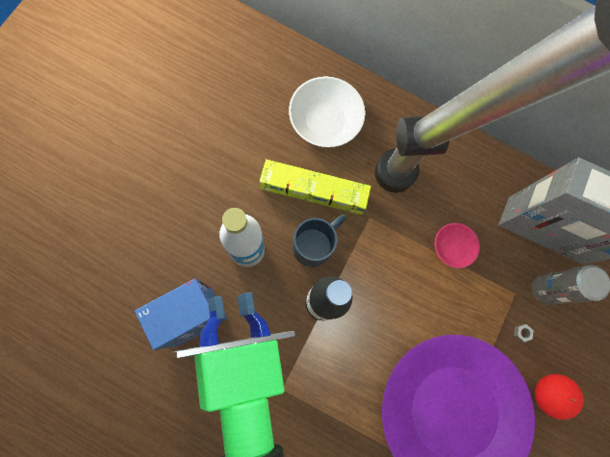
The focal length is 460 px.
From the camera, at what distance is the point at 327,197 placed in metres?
0.784

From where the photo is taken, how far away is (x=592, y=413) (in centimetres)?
77.3

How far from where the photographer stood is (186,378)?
75.2cm

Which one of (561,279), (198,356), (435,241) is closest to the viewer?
(198,356)

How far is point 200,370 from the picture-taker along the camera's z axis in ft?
1.491

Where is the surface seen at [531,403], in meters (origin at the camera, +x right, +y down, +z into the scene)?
(0.368, 0.285, 0.750)

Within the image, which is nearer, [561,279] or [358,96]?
[561,279]

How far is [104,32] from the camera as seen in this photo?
0.876 meters

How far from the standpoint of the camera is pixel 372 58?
40.66 inches

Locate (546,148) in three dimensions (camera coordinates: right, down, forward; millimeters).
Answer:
(525, -173, 1000)

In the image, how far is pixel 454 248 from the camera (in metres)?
0.814

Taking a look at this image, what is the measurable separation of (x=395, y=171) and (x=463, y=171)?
0.513 ft

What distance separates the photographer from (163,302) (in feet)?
2.034

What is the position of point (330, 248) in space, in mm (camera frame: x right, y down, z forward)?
(45, 35, 803)

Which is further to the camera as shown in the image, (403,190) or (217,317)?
(403,190)

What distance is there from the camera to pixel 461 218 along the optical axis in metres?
0.834

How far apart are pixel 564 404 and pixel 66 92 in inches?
39.16

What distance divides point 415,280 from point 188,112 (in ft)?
1.675

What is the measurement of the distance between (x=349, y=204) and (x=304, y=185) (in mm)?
84

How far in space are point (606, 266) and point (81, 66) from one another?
1027 mm

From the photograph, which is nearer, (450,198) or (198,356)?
(198,356)

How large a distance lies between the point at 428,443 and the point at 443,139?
48.7 cm

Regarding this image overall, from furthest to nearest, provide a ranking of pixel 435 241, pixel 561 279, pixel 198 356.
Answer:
pixel 435 241 → pixel 561 279 → pixel 198 356
